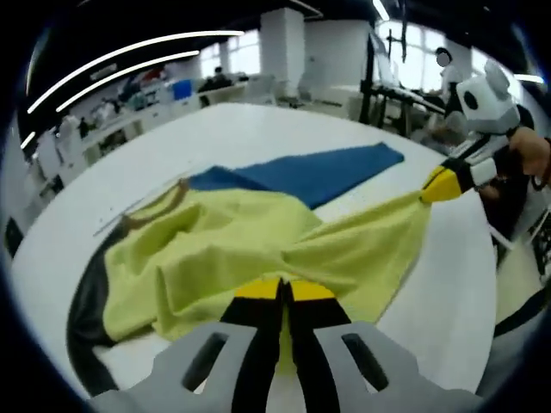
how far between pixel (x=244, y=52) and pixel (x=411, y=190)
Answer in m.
5.571
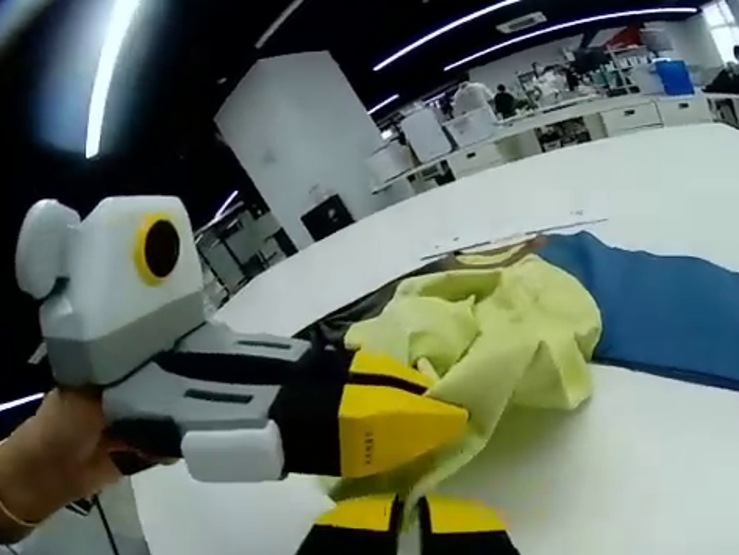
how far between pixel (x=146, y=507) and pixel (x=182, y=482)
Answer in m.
0.110
